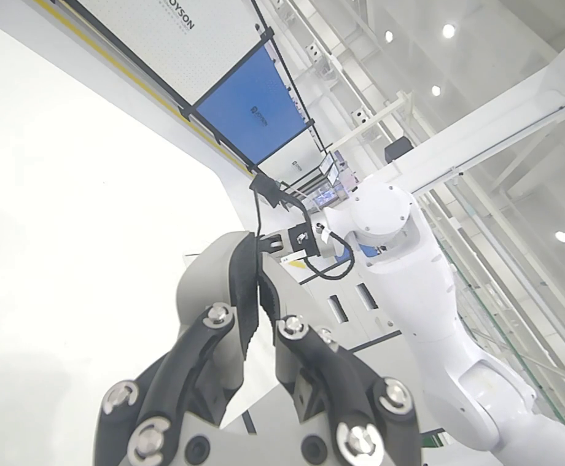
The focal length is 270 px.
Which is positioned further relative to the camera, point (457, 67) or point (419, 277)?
point (457, 67)

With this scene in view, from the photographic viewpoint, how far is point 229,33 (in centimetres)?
180.0

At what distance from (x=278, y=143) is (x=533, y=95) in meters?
2.273

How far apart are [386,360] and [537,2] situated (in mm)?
3593

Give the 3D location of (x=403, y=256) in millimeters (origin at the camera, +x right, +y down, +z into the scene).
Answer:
(155, 33, 378)

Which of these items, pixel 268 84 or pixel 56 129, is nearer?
pixel 56 129

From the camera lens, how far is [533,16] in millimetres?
2906

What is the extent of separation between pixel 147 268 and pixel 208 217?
0.819ft

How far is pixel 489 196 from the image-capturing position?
430.1 cm

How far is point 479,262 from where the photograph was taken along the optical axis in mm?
4572

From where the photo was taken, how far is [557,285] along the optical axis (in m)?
4.015

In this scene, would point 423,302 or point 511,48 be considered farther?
point 511,48

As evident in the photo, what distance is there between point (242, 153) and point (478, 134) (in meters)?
2.313

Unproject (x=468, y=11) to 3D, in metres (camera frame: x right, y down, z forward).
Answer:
(1.955, -2.384, 3.280)

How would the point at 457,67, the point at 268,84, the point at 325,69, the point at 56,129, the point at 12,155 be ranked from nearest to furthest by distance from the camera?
the point at 12,155 → the point at 56,129 → the point at 268,84 → the point at 457,67 → the point at 325,69

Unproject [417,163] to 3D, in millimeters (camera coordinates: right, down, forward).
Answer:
(1411, -742, 3148)

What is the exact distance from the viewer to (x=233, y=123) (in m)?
2.448

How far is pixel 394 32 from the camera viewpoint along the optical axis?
4.166 metres

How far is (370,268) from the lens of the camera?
390 millimetres

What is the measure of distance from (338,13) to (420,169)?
124.88 inches

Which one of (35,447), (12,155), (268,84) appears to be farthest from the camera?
(268,84)

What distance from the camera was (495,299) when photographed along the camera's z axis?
458.9 cm

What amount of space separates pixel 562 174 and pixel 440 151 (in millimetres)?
1461
